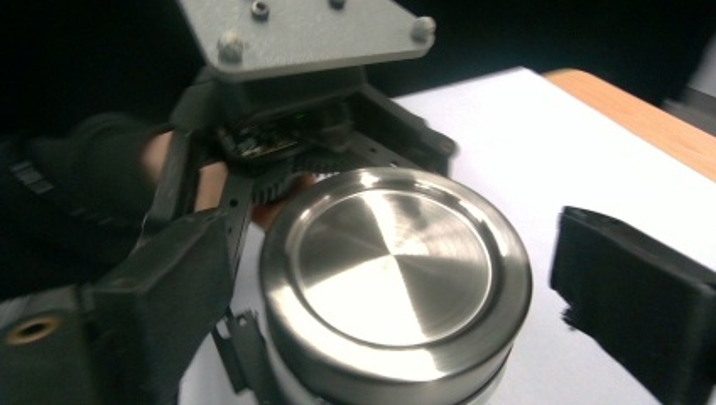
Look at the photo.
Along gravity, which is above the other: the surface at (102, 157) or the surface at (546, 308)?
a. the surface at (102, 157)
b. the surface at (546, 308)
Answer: a.
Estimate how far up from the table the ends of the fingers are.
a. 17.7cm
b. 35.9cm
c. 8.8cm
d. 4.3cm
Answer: a.
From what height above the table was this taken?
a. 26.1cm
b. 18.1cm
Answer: a.
